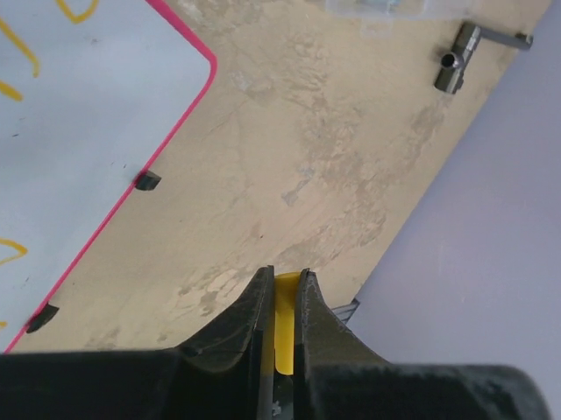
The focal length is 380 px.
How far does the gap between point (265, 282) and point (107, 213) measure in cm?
21.7

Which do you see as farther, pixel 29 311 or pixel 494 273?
pixel 494 273

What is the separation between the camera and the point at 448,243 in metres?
0.689

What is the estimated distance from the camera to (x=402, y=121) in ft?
1.711

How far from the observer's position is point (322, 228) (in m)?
0.562

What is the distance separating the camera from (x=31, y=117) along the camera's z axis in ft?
0.558

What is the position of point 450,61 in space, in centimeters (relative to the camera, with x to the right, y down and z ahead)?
(21.6, -18.8, 46.1)

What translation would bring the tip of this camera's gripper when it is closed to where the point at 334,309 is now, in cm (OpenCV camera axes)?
(11.1, 18.2, 63.1)

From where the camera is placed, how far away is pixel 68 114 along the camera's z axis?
18.8cm

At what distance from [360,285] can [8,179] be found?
70.1 cm

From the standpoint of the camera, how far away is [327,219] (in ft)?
1.815

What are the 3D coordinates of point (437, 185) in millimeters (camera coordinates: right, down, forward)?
(304, -47, 706)

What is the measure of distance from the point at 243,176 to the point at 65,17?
260 mm

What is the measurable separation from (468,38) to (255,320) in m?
0.511

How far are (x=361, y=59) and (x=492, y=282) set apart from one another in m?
0.470

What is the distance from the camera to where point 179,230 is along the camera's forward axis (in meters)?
0.395

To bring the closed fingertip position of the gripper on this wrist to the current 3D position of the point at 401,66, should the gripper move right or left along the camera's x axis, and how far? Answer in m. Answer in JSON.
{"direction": "right", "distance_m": 0.144}

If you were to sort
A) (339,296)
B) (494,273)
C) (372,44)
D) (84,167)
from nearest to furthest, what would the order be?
(84,167) < (372,44) < (494,273) < (339,296)

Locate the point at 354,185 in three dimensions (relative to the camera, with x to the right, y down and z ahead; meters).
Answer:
(0.109, -0.035, 0.543)

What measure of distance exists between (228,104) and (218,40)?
0.056 meters

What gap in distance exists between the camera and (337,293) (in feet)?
2.423

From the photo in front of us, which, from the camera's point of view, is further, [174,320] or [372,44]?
[174,320]

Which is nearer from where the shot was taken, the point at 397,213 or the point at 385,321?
the point at 397,213

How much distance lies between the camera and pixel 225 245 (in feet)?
1.484

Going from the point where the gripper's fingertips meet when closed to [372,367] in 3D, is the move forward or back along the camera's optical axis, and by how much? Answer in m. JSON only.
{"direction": "back", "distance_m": 0.116}

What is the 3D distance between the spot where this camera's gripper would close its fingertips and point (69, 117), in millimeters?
132

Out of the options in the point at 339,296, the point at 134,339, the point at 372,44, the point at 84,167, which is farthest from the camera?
the point at 339,296
